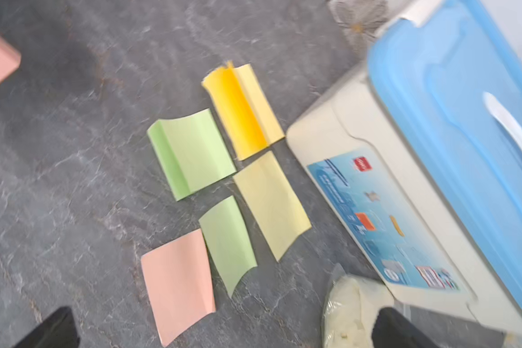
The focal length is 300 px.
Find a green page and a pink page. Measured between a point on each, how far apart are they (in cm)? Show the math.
Green page: pixel (223, 226), depth ≈ 32.7 cm
Pink page: pixel (175, 266), depth ≈ 29.6 cm
Difference in the image plane ≈ 5.5 cm
Depth difference = 32.7 - 29.6 = 3.1 cm
Distance = sqrt(difference in the image plane^2 + depth difference^2) = sqrt(5.5^2 + 3.1^2) = 6.3 cm
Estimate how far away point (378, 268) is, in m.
0.387
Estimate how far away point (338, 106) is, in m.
0.299
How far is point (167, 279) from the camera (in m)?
0.289
